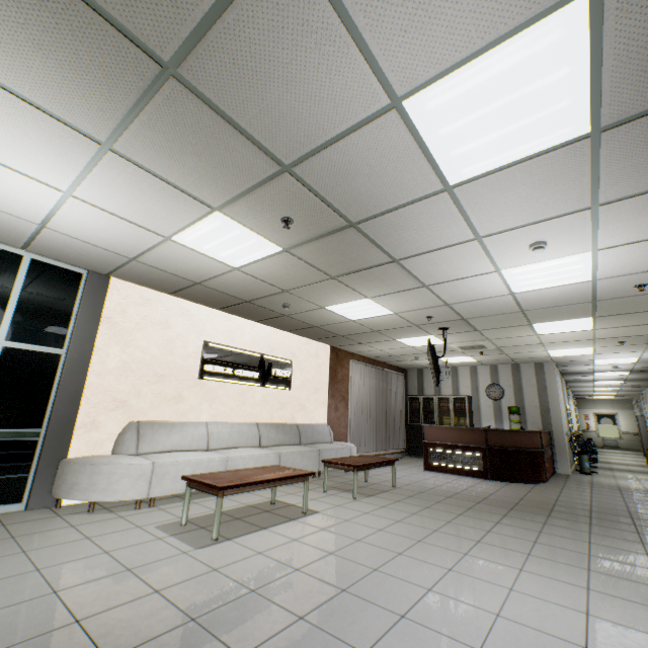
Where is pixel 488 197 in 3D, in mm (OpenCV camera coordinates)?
(1495, -1145, 2943)

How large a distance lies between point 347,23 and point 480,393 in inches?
465

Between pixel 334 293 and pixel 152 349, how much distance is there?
3.26 meters

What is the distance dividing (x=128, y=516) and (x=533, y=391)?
442 inches

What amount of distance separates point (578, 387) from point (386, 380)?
1185cm

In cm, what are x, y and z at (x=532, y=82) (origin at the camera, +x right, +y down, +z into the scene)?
(124, -144, 193)

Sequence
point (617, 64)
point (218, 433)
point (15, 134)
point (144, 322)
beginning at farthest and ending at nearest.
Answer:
point (218, 433), point (144, 322), point (15, 134), point (617, 64)

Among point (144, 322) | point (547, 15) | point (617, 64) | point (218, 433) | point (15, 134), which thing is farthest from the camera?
point (218, 433)

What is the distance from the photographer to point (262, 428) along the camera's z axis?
6.89 meters

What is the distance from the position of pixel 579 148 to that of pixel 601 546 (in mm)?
4359

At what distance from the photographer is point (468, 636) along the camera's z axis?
208 cm

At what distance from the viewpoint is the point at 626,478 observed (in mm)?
9148

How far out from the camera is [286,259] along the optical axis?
14.1ft

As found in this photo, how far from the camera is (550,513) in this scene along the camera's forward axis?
508 centimetres

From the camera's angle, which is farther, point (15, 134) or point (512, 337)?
point (512, 337)

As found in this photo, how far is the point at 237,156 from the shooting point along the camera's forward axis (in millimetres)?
2602

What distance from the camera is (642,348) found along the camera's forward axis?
812cm

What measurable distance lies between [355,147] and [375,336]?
6.06m

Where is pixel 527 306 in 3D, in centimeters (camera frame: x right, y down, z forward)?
(350, -31, 559)

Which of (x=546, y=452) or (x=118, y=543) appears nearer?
(x=118, y=543)

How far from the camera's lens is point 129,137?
2.47m

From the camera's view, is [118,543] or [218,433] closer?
[118,543]

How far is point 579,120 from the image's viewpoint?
7.09 ft
